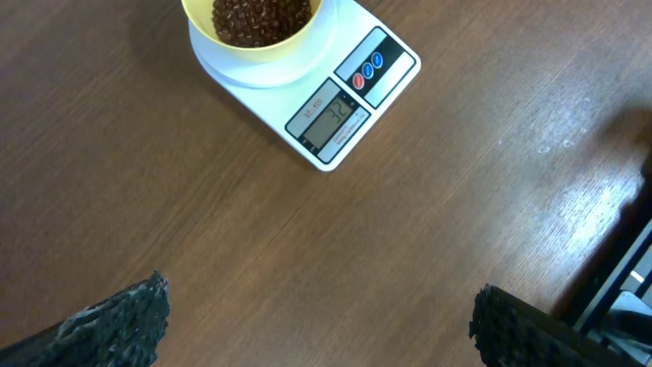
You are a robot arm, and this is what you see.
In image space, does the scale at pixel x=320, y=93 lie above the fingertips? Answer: yes
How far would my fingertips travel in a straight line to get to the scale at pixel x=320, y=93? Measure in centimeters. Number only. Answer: 25.5
